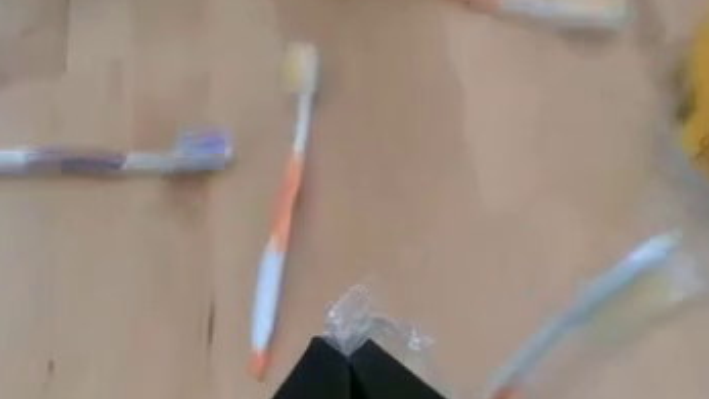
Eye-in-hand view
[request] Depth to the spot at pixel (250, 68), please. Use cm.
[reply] 38.6cm
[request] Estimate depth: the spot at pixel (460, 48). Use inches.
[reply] 14.7in
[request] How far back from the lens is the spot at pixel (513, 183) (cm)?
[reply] 33.7cm
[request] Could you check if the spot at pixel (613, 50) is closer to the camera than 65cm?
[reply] yep
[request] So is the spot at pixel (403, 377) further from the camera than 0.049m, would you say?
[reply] yep
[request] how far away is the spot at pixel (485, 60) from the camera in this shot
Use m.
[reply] 0.368m
